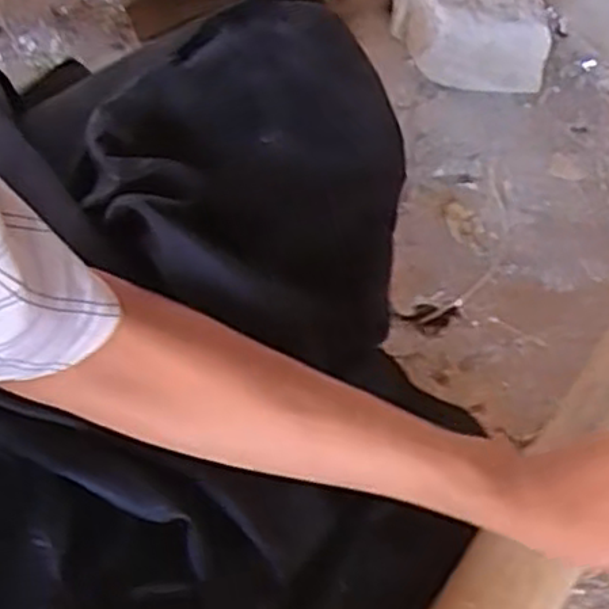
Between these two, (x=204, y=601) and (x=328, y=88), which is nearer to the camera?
(x=204, y=601)

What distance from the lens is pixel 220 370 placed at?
0.483 meters

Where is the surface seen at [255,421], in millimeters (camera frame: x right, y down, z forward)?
(-27, 64, 488)

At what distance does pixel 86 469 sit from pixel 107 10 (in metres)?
0.510

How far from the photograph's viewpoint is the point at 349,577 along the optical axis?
565 mm

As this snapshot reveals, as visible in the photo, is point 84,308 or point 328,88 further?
point 328,88

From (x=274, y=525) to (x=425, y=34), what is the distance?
48.9 cm

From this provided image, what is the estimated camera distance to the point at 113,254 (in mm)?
510

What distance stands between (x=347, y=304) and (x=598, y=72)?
45.3 centimetres

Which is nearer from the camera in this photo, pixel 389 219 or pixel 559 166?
pixel 389 219

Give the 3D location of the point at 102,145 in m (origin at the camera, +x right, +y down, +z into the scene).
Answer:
(-0.126, -0.099, 0.531)

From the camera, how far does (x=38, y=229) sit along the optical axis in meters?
0.397

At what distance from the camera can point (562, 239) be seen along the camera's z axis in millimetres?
776

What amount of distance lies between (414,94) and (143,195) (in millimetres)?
399

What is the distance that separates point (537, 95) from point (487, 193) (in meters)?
0.138

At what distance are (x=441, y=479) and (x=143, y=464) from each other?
0.165 meters

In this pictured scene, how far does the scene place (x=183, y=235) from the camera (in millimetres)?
507

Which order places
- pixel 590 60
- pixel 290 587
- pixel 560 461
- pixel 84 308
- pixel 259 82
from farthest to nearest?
1. pixel 590 60
2. pixel 259 82
3. pixel 290 587
4. pixel 560 461
5. pixel 84 308

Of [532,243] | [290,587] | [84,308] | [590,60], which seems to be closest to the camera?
[84,308]

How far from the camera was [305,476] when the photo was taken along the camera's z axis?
500mm

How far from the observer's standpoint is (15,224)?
0.385m

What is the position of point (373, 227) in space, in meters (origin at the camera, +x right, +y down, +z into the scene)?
(0.050, -0.057, 0.625)

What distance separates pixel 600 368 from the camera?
667 mm
